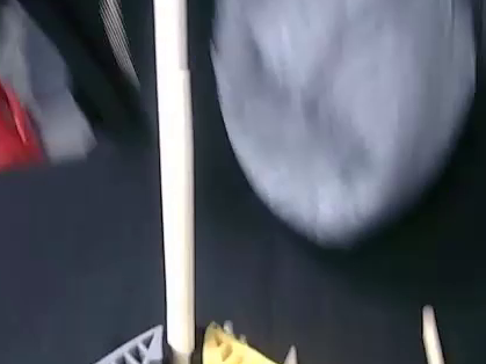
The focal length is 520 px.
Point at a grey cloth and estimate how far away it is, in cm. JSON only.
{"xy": [341, 110], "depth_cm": 26.9}
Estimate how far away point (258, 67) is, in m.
0.304
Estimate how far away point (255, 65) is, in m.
0.304
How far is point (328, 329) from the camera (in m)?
0.306
